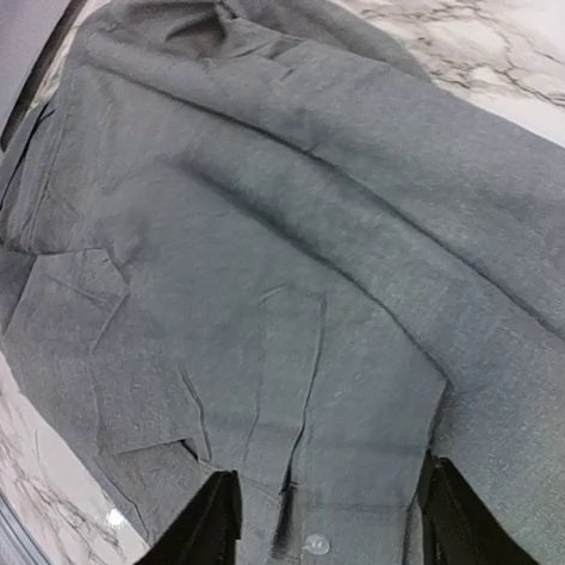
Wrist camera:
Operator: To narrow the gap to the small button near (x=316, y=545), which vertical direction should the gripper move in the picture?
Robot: Down.
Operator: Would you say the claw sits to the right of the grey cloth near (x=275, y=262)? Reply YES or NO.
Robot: YES.
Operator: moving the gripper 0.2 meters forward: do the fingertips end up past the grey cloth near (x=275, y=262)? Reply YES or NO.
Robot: YES.
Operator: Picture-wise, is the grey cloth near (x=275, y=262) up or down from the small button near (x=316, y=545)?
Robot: Up.
